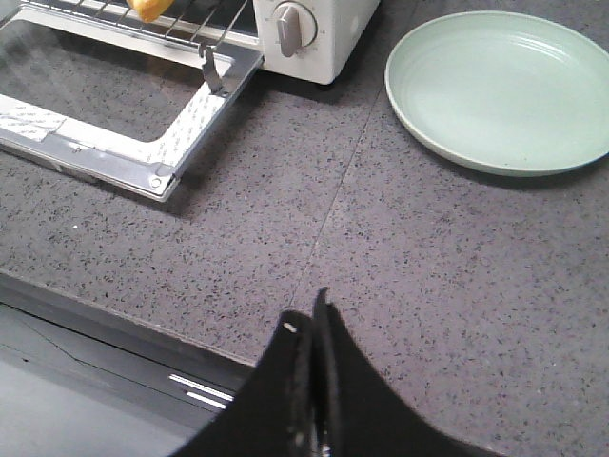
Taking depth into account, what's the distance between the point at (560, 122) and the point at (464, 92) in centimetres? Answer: It's about 8.1 cm.
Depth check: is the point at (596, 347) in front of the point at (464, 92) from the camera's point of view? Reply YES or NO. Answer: YES
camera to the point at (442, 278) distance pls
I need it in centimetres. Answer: 32.0 cm, roughly.
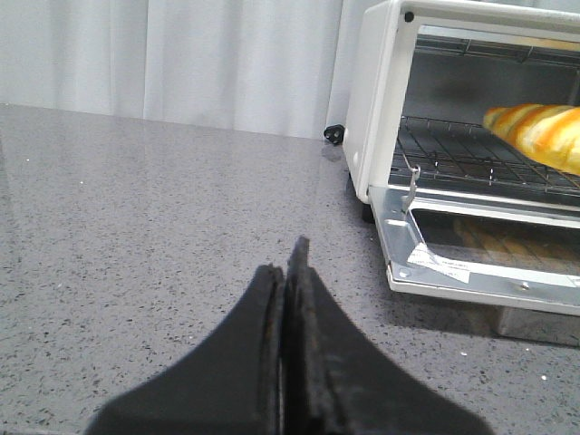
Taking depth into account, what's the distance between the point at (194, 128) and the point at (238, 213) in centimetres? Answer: It's about 38.0 cm.
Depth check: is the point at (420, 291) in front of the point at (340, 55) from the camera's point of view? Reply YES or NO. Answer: YES
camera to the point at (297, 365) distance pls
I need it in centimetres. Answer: 8.7 cm, roughly.
